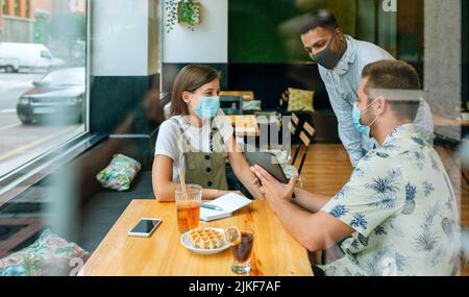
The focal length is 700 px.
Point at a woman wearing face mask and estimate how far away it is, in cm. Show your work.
Pixel: (198, 140)
Edge pixels: (192, 65), (202, 198)
Apparent span = √((202 − 192)² + (198 − 65)²) = 133 px
Physical span ≈ 56.8 cm
Distance from the camera = focal length × physical span / apparent span = 700 × 56.8 / 133 = 298.9 cm
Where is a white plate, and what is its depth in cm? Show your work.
Pixel: (199, 250)
Edge pixels: (180, 242), (228, 247)
Apparent span = √((228 − 180)² + (247 − 242)²) = 48 px
Physical span ≈ 15.8 cm
Distance from the camera = focal length × physical span / apparent span = 700 × 15.8 / 48 = 230.4 cm
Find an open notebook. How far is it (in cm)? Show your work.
Pixel: (225, 204)
Edge pixels: (200, 217), (246, 198)
Apparent span = √((246 − 200)² + (217 − 198)²) = 50 px
Physical span ≈ 18.9 cm
Distance from the camera = focal length × physical span / apparent span = 700 × 18.9 / 50 = 264.6 cm
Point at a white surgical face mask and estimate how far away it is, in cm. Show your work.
Pixel: (359, 120)
Edge pixels: (356, 102), (365, 134)
Apparent span = √((365 − 356)² + (134 − 102)²) = 33 px
Physical span ≈ 11.4 cm
Distance from the camera = focal length × physical span / apparent span = 700 × 11.4 / 33 = 241.8 cm
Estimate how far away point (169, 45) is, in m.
2.896
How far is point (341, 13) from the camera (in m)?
2.565
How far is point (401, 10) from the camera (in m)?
2.561
